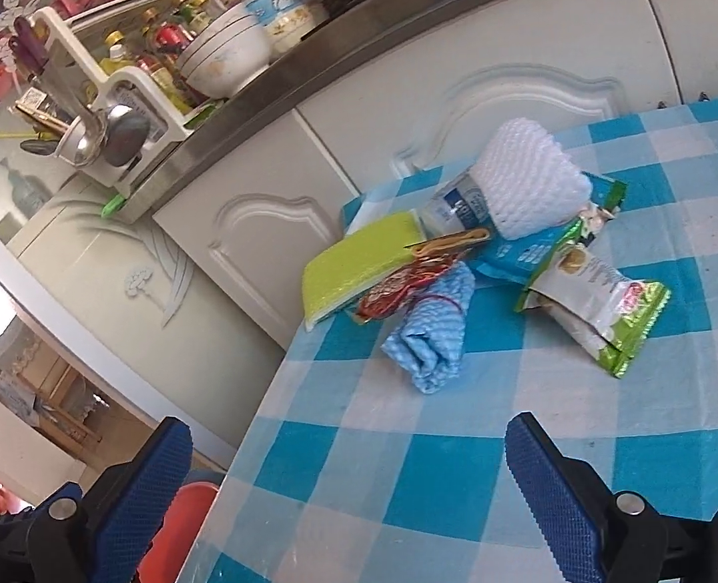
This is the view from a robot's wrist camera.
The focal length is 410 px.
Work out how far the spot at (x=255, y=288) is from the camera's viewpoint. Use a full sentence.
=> Judging by eye, the spot at (x=255, y=288) is 0.761 m from the camera.
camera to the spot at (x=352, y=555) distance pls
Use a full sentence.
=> The z-distance from the camera to the spot at (x=352, y=555) is 0.186 m.
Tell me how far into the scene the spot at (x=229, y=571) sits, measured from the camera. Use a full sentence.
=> From where the picture was taken, the spot at (x=229, y=571) is about 0.215 m away.
